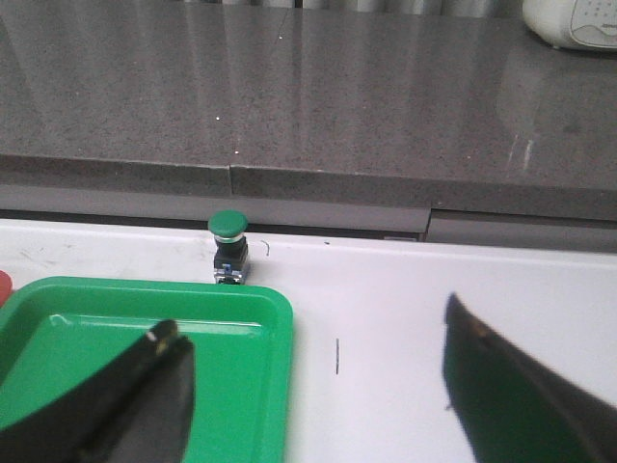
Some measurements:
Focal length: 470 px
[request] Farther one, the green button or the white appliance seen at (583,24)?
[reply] The white appliance is farther.
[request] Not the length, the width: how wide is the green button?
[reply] I'd put it at 0.037 m.
